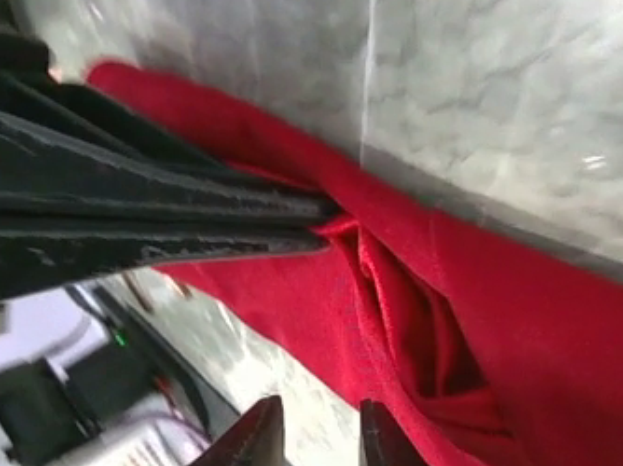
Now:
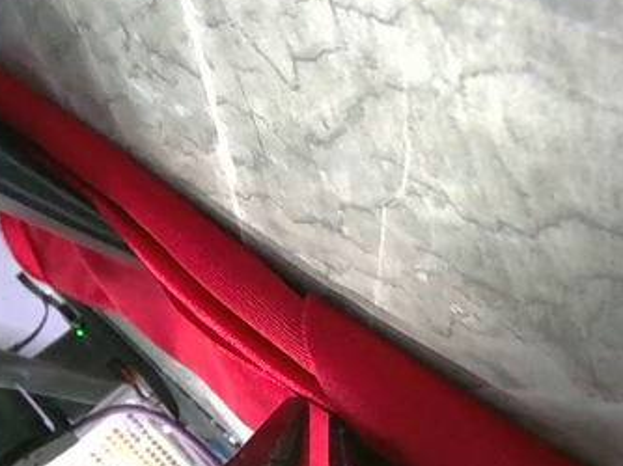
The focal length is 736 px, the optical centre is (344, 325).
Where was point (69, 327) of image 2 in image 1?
[109, 336]
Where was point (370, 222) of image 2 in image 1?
[511, 87]
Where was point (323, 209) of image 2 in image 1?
[465, 86]
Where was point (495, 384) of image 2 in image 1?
[607, 238]
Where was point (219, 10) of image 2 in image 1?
out of view
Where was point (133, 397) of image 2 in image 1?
[164, 408]
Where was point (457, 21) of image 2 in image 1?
out of view
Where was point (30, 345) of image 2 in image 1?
[70, 349]
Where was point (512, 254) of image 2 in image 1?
out of view
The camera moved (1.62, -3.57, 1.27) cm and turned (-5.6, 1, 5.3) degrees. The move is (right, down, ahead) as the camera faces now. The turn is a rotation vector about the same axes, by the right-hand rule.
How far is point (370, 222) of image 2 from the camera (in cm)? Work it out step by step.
Match in image 1: (511, 87)
Lens distortion: small
Without the rotation = (511, 87) rotated by (5.6, -1, -5.3) degrees = (477, -9)
Disparity in y = -9 - 222 = -231 px
Pixels from centre = -9 - 325 = -334 px
Depth = (focal length · move down - pixels from centre · move ahead) / disparity = (736 · (-3.57) - (-334) · 1.27) / (-231) = (-2627.52 - (-424.18)) / (-231) = -2203.34 / (-231) = 9.5 cm
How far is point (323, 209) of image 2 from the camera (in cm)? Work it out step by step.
Match in image 1: (465, 86)
Lens distortion: small
Without the rotation = (465, 86) rotated by (5.6, -1, -5.3) degrees = (429, -6)
Disparity in y = -6 - 209 = -215 px
Pixels from centre = -6 - 325 = -331 px
Depth = (focal length · move down - pixels from centre · move ahead) / disparity = (736 · (-3.57) - (-331) · 1.27) / (-215) = (-2627.52 - (-420.37)) / (-215) = -2207.15 / (-215) = 10.3 cm
